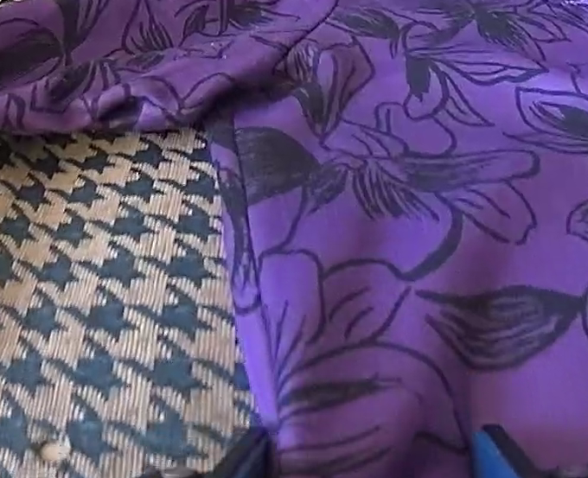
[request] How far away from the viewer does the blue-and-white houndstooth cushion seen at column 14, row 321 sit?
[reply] 20.4 centimetres
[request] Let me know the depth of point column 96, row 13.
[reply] 31.1 centimetres
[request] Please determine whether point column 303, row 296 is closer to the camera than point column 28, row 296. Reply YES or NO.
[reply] YES
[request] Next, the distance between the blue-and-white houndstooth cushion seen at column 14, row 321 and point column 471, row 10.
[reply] 25.9 centimetres
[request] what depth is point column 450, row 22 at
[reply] 30.8 centimetres
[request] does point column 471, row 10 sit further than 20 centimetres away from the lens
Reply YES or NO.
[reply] YES
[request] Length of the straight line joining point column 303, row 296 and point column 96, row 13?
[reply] 21.5 centimetres
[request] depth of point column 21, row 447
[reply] 16.9 centimetres
